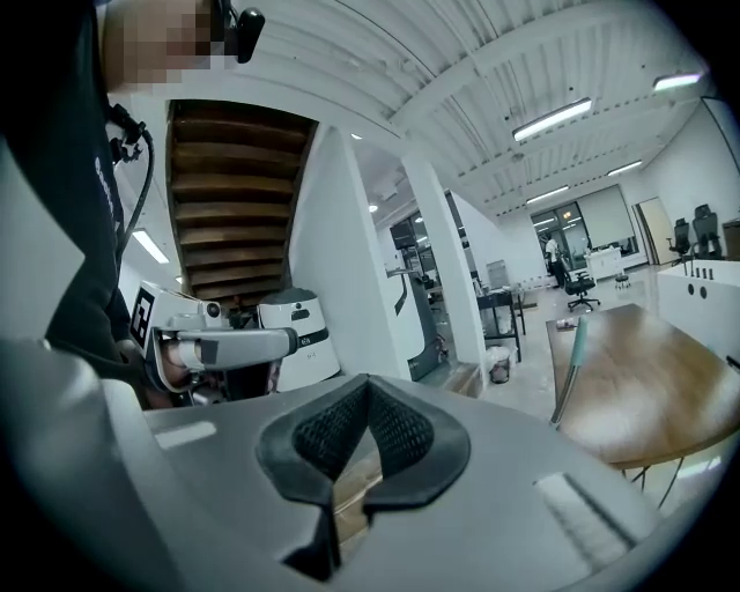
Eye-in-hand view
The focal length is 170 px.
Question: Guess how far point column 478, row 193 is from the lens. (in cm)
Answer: 334 cm

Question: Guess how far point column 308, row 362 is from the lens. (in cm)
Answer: 134 cm

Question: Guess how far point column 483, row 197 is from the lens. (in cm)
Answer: 355 cm

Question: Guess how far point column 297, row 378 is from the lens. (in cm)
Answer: 126 cm

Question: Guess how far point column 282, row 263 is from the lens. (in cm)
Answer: 212 cm

